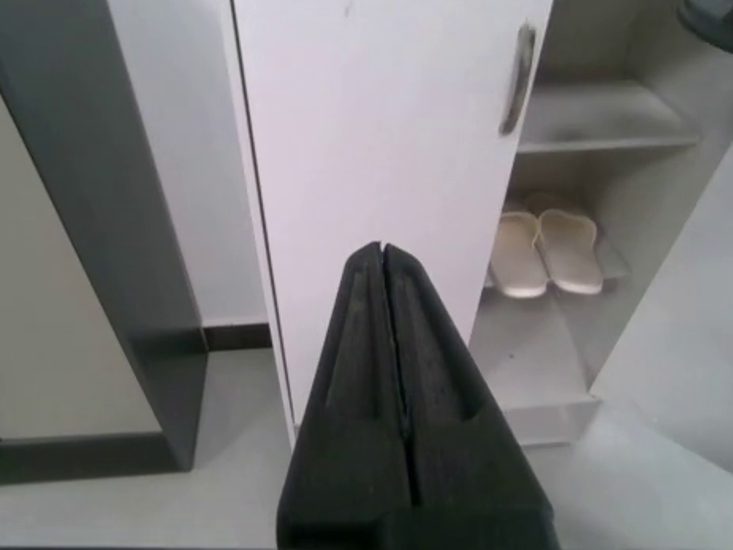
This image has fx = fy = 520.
Of the spot at 613,463 and the spot at 37,173, the more remote from the camera is the spot at 613,463.
In this image, the depth of the spot at 84,216 is roughly 59.6 centimetres.
In camera coordinates, the spot at 653,213 has a depth of 77.8 centimetres.
